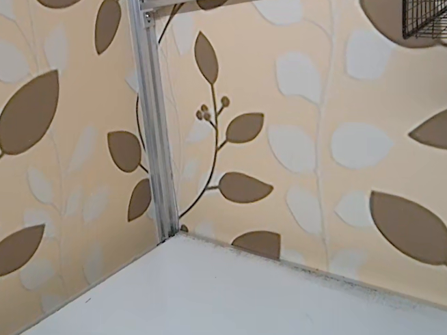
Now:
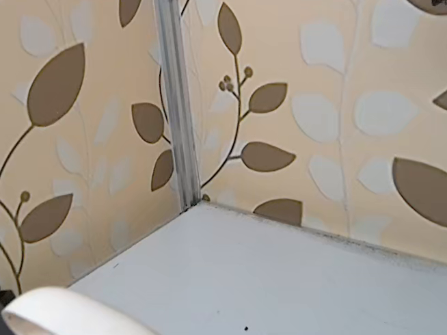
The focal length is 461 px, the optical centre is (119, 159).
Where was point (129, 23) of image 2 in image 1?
[105, 50]
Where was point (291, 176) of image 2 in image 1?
[269, 208]
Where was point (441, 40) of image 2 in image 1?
[414, 73]
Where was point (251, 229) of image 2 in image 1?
[228, 262]
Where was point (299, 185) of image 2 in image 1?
[276, 217]
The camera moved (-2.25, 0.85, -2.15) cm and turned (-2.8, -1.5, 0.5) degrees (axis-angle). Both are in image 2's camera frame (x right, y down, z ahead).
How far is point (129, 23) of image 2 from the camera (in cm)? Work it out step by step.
Same point in image 1: (105, 50)
Lens distortion: small, but non-square pixels can throw off triangulation
Depth by eye ≈ 83.1 cm
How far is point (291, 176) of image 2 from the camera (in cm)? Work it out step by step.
Same point in image 1: (269, 208)
Lens distortion: small
Without the rotation = (269, 208) rotated by (2.8, 1.5, -0.5) degrees = (282, 184)
Parallax in x = 282 − 291 = -9 px, too small to triangulate
Depth by eye ≈ 78.5 cm
